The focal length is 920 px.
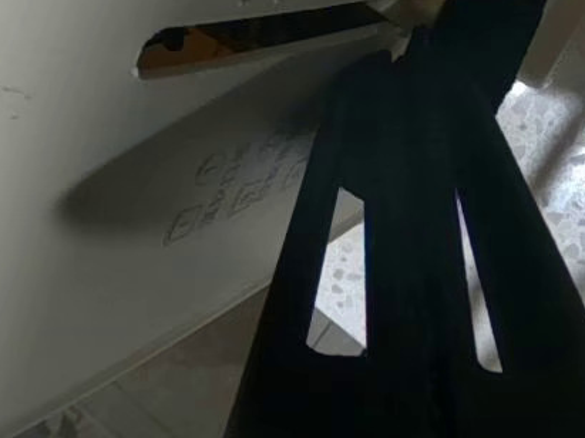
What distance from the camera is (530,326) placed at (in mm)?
88

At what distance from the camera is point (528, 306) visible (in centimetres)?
9.0

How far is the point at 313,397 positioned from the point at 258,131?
0.041m

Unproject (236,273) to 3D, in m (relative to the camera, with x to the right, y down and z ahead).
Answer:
(-0.008, 0.008, 0.140)

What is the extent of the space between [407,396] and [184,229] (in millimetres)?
43

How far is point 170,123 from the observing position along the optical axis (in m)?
0.097

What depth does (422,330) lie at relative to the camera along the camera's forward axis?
0.090 metres

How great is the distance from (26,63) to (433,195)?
0.149 ft

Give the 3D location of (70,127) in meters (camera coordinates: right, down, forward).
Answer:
(-0.021, -0.009, 0.088)

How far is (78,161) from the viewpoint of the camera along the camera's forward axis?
0.092m

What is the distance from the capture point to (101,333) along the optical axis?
0.116 metres

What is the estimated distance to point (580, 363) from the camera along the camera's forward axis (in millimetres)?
84

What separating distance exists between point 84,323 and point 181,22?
0.135 ft

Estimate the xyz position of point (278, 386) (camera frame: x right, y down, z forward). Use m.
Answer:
(-0.001, 0.015, 0.085)

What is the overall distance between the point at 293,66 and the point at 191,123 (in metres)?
0.017

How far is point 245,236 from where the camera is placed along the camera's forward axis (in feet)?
0.440

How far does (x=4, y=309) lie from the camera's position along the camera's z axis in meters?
0.099
